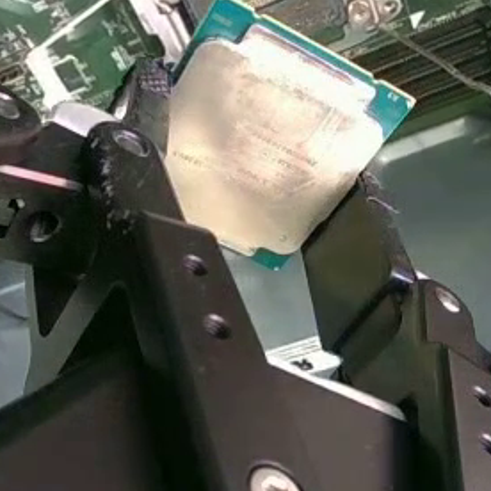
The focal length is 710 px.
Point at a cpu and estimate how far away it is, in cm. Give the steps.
Position in the image: (271, 137)
Edges: (171, 87), (349, 188)
Apparent size = sqrt((349 - 171)^2 + (188 - 87)^2) = 205 px
Real size: about 4.3 cm
Depth = focal length * real size / apparent size = 710 * 4.3 / 205 = 14.9 cm
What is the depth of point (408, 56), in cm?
30.0
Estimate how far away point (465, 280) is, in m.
0.25
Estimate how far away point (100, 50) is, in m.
0.30
